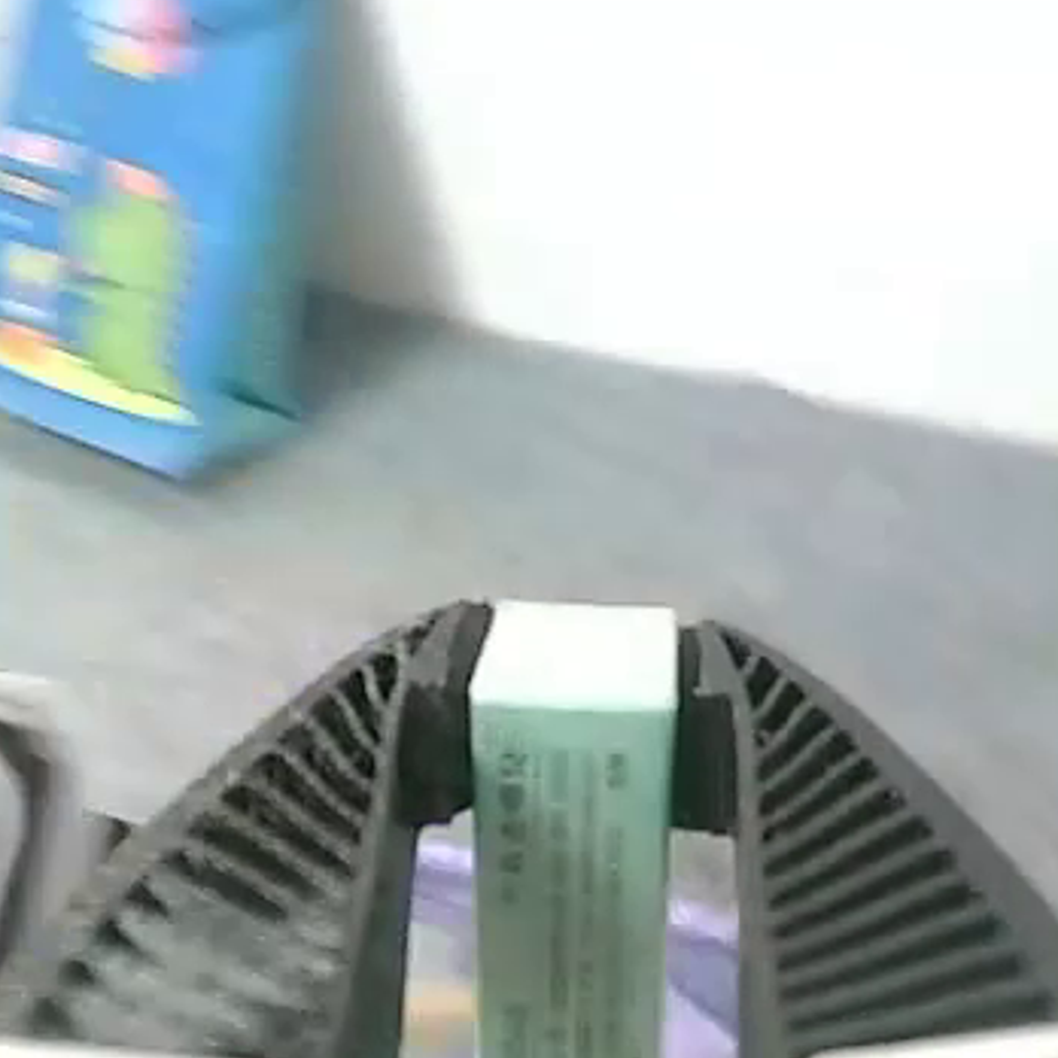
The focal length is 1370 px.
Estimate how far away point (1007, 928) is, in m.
0.087
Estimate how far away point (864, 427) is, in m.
0.566
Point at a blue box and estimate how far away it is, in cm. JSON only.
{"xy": [141, 162], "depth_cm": 65.6}
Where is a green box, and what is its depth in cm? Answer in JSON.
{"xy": [563, 880], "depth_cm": 12.0}
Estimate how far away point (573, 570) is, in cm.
52.8
